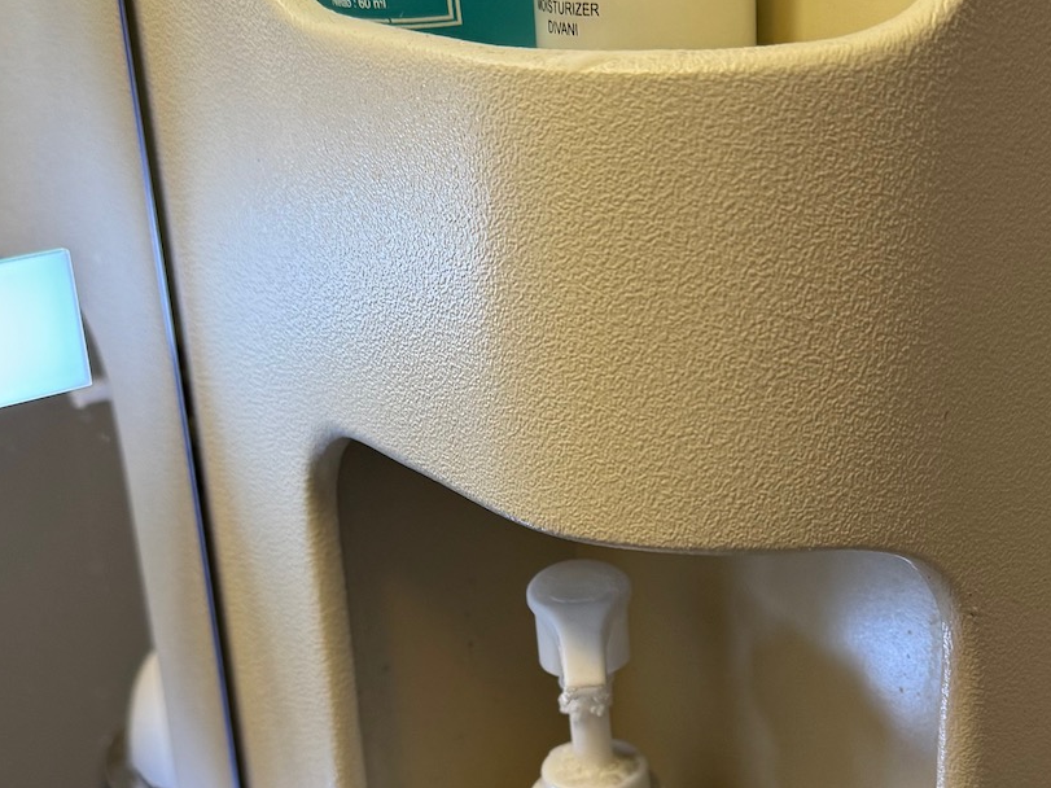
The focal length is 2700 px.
1. Identify the one closer to the camera: the spot at pixel [726, 401] or the pump nozzle at [583, 643]. Reply in plain English.
From the camera's viewpoint, the closer of the spot at pixel [726, 401] and the pump nozzle at [583, 643] is the spot at pixel [726, 401].
2. Please determine whether the spot at pixel [57, 624] is closer to the camera than the spot at pixel [1034, 274]. Yes or no?
no
3. Estimate depth: the spot at pixel [906, 516]. Reply in plain English.
The depth of the spot at pixel [906, 516] is 0.457 meters.
4. How long would a straight line from the pump nozzle at [583, 643] to the spot at pixel [726, 401] be? Reply in plain English.
distance from the pump nozzle at [583, 643] to the spot at pixel [726, 401] is roughly 0.106 meters
